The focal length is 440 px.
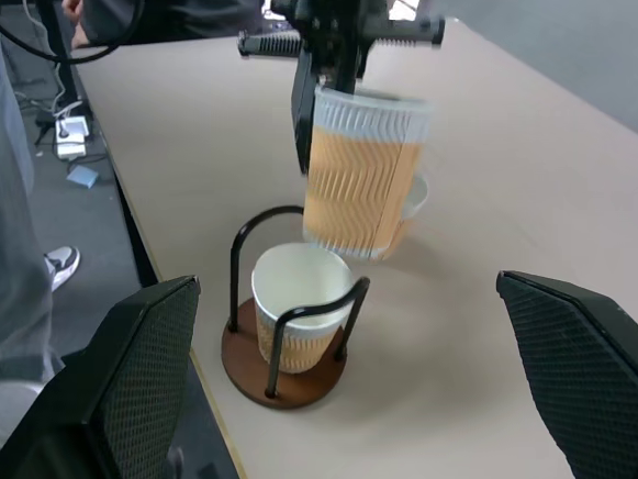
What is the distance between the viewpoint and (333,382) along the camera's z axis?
1.080 feet

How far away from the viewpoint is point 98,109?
21.20 inches

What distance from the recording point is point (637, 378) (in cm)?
6.5

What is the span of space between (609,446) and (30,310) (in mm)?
791

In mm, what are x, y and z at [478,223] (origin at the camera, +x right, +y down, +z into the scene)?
(177, -18, 488)

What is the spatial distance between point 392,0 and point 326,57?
0.160 ft

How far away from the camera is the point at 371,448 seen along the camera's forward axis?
308mm

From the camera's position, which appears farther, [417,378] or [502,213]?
[502,213]

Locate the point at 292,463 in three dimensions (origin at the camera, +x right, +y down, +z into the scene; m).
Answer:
(-0.018, 0.152, 0.294)

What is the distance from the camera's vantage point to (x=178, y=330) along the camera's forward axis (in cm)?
8.8

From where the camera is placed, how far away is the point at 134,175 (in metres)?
0.466

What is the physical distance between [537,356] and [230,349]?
0.275 m

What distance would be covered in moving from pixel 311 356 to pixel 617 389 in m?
0.255

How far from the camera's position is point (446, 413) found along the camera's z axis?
33.3 centimetres

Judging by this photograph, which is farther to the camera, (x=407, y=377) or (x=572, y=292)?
(x=407, y=377)

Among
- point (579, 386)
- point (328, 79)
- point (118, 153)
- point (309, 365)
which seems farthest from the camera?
point (118, 153)

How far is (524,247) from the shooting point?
472 millimetres

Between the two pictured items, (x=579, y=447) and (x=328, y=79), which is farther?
(x=328, y=79)

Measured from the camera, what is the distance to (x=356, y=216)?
0.232 meters

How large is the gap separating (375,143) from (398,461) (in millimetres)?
225

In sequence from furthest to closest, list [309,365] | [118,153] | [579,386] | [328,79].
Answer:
[118,153] > [309,365] > [328,79] > [579,386]

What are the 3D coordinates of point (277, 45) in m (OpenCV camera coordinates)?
(-0.025, -0.117, 0.257)

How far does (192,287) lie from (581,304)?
0.257ft
